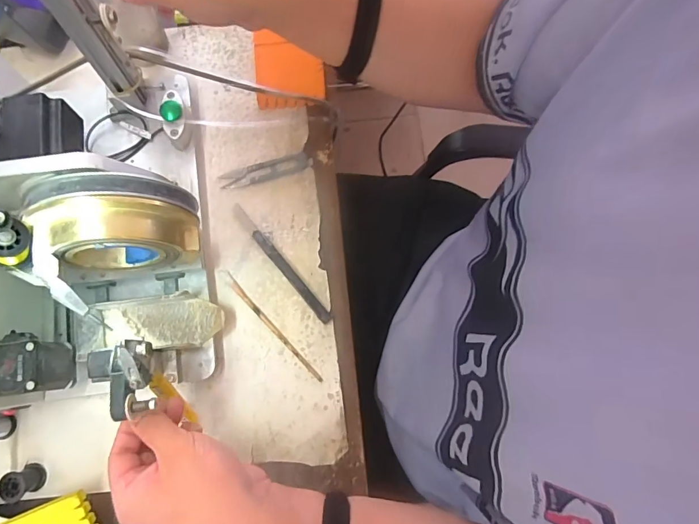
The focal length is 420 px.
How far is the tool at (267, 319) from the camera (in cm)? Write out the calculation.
Edge pixels: (222, 271), (321, 382)
Physical span across the line of sight ≈ 15.9 cm
Span in pixels = √((321 - 222)² + (382 - 271)²) = 149 px
Depth = focal length × physical span / span in pixels = 420 × 15.9 / 149 = 44.8 cm
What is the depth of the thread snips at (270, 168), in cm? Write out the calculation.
Edge pixels: (220, 183), (312, 159)
Physical span across the line of sight ≈ 11.2 cm
Span in pixels = √((312 - 220)² + (183 - 159)²) = 95 px
Depth = focal length × physical span / span in pixels = 420 × 11.2 / 95 = 49.5 cm
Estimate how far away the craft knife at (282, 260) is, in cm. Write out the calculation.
Edge pixels: (234, 206), (330, 321)
Physical span across the line of sight ≈ 16.7 cm
Span in pixels = √((330 - 234)² + (321 - 206)²) = 150 px
Depth = focal length × physical span / span in pixels = 420 × 16.7 / 150 = 46.8 cm
